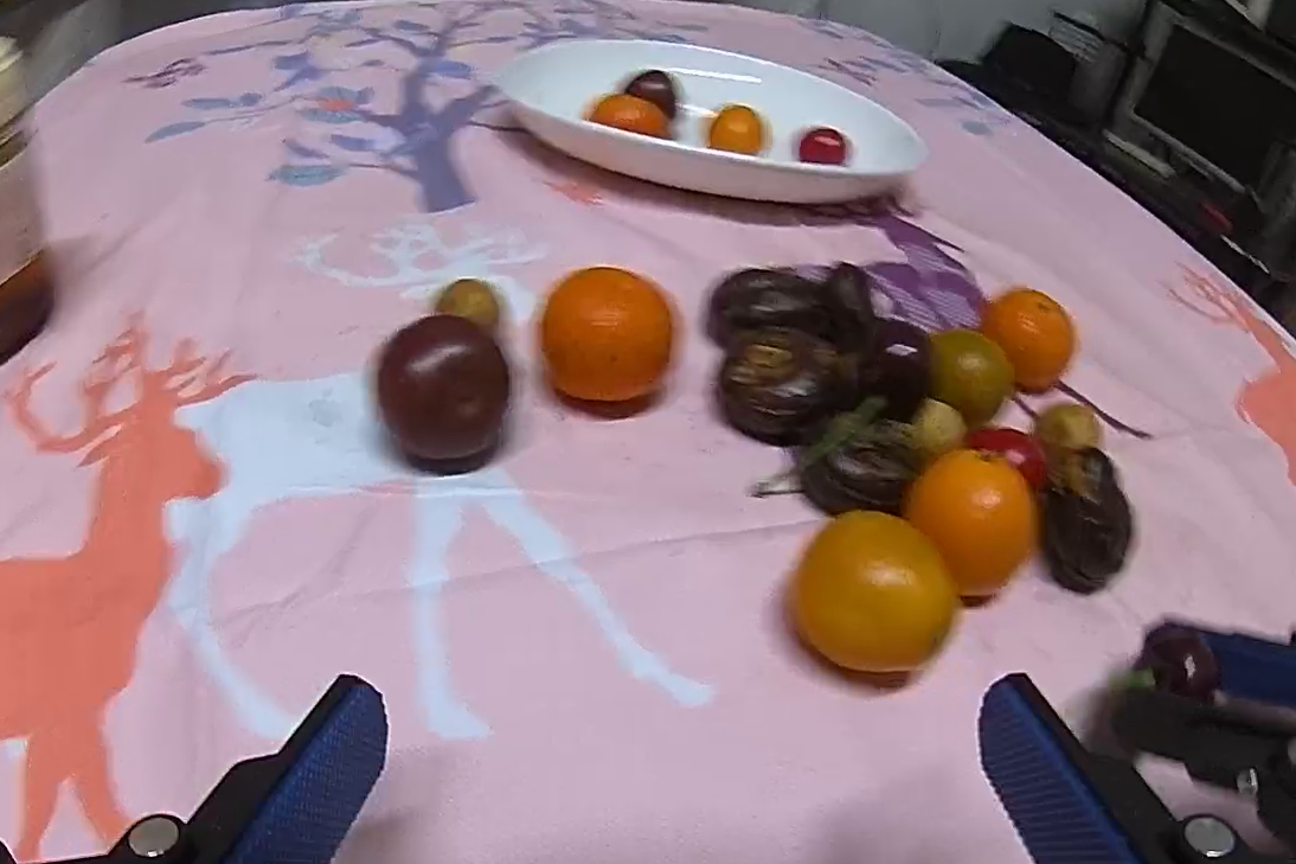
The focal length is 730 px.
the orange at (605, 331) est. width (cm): 4.1
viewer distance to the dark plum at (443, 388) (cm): 17.9
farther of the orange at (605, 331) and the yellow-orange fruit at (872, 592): orange
